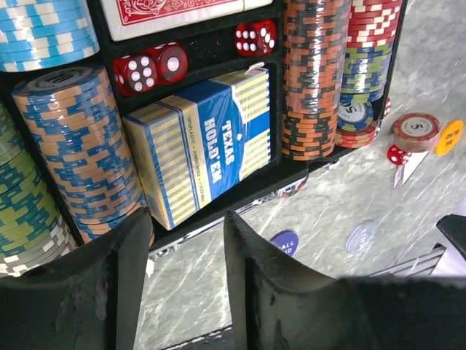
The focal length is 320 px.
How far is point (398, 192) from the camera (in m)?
0.410
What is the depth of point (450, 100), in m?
0.367
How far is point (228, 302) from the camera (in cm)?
33.2
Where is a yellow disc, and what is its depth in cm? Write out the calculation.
Location: (451, 133)
Edge pixels: (440, 155), (458, 119)
Apparent size = √((458 − 440)² + (155 − 119)²) = 40 px
Actual size ≈ 4.9 cm
Depth = focal length × actual size ÷ apparent size = 320 × 4.9 ÷ 40 = 39.2 cm
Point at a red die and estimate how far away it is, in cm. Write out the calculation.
Location: (257, 33)
Edge pixels: (235, 37), (277, 37)
Apparent size = 277 − 235 = 42 px
Actual size ≈ 2.4 cm
Depth = focal length × actual size ÷ apparent size = 320 × 2.4 ÷ 42 = 18.3 cm
